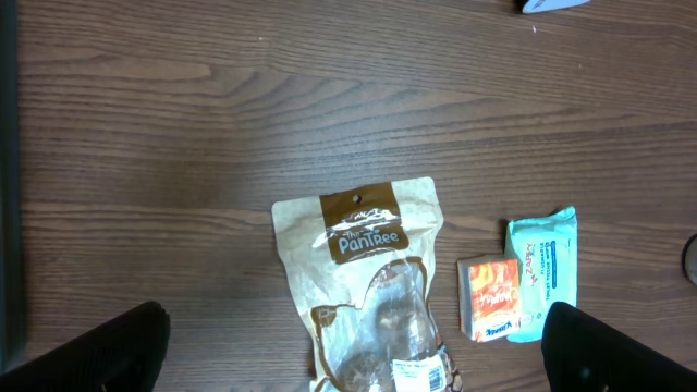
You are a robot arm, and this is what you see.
closest between pixel (527, 350) and pixel (373, 196): pixel (373, 196)
pixel (379, 36) camera range: 32.7 cm
pixel (225, 66) observed depth: 30.2 cm
depth margin pixel (452, 50) over pixel (142, 44): 5.3 cm
camera-to-pixel (379, 124) distance: 33.0 cm
